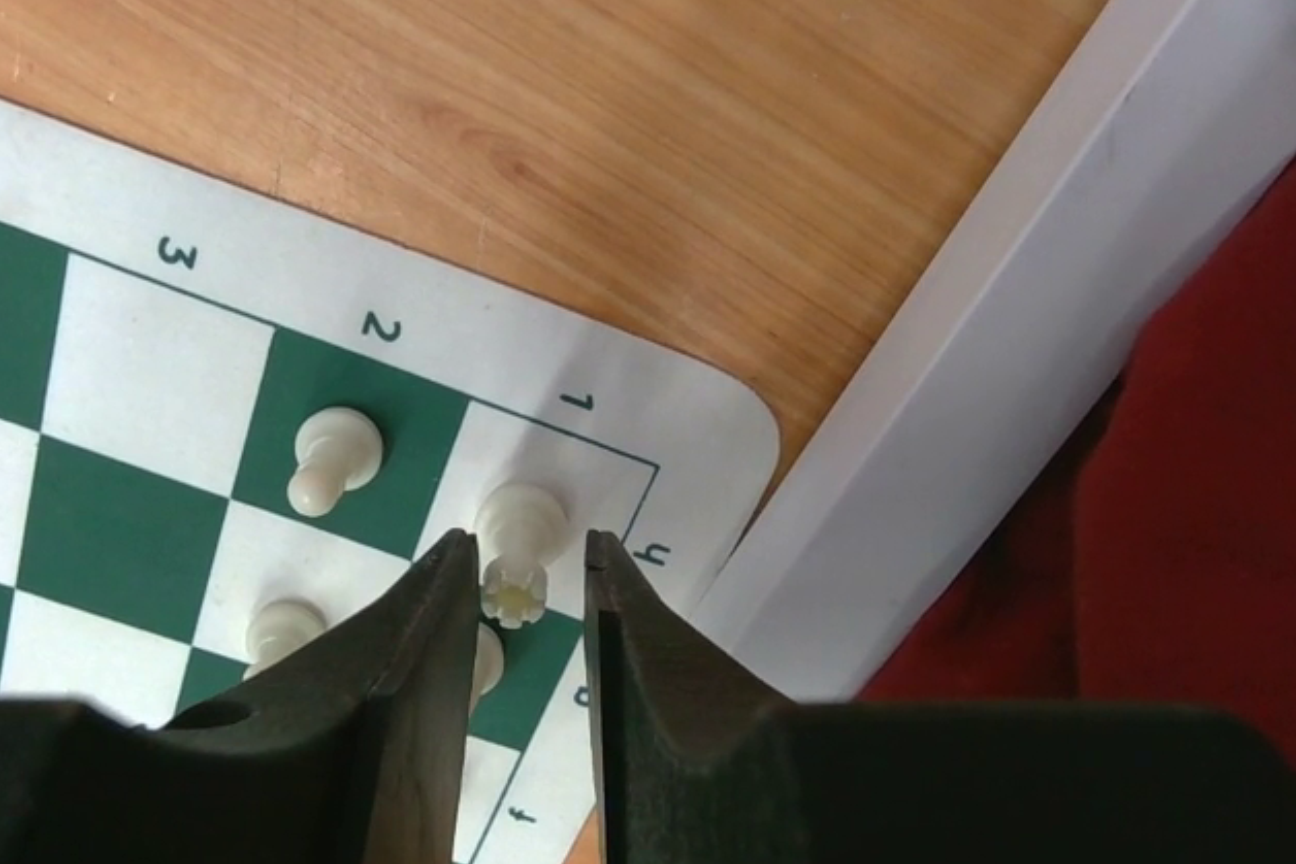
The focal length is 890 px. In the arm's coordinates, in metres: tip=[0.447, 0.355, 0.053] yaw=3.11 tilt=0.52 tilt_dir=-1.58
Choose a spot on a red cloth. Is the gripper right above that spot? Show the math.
Red cloth: at (1208, 570)
Where the gripper would land: (535, 499)
Offset right in the image ≈ 0.088 m
Offset up in the image ≈ 0.015 m (measured parallel to the ground, though from here the point appears below the landing spot)
Image right, in the arm's axes = (cos(yaw), sin(yaw)) = (cos(3.11), sin(3.11)) = (-1.000, 0.032)
Image up, in the arm's axes = (-sin(yaw), cos(yaw)) = (-0.032, -1.000)
Move = offset right * image right + offset up * image up = 0.088 * (-1.000, 0.032) + 0.015 * (-0.032, -1.000) = (-0.088, -0.012) m
Goal = tip + move = (0.447, 0.355) + (-0.088, -0.012) = (0.359, 0.343) m
Distance to move = sqrt((-0.088)^2 + (-0.012)^2) = 0.089 m
Lined up (within 0.02 m)? 0.089 >= 0.02, so no
